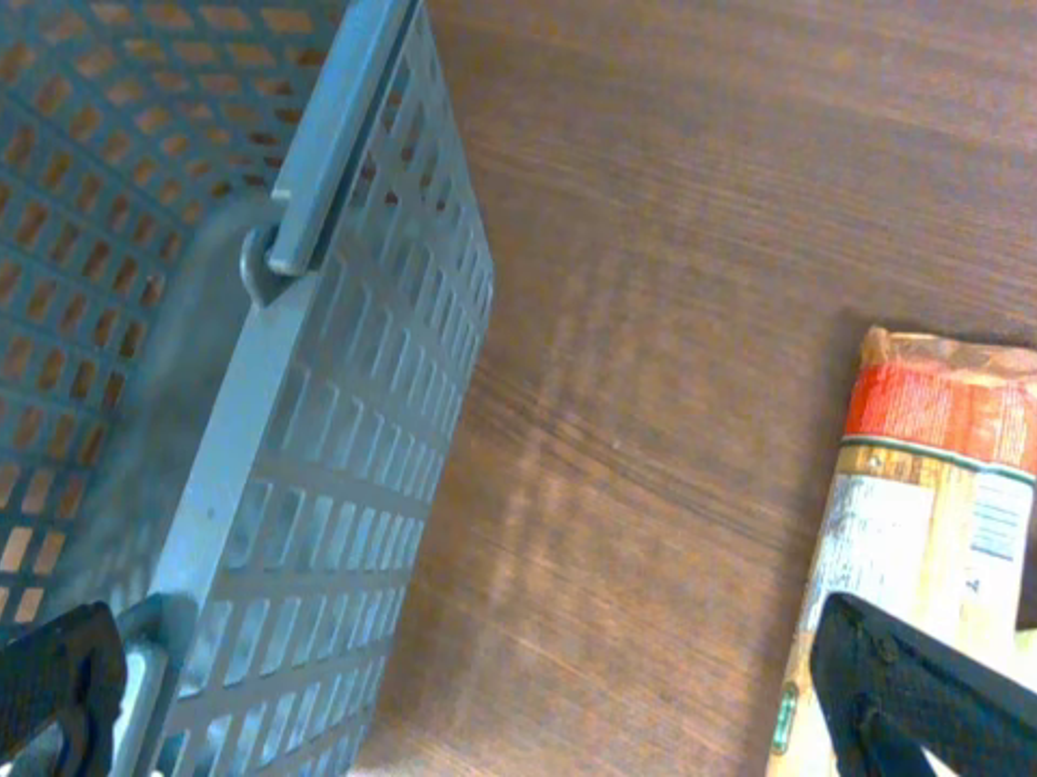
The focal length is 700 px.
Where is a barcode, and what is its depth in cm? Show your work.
Position in the image: (1001, 493)
Endpoints: (991, 554), (1007, 478)
Apparent size = √((1007 - 991)² + (554 - 478)²) = 78 px
Actual size ≈ 3.7 cm
Distance = focal length × actual size / apparent size = 700 × 3.7 / 78 = 33.2 cm
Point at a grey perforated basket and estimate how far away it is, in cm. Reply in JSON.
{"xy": [85, 430], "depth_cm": 44.5}
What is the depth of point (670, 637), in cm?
38.0
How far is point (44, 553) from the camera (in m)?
0.442
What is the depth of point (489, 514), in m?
0.425
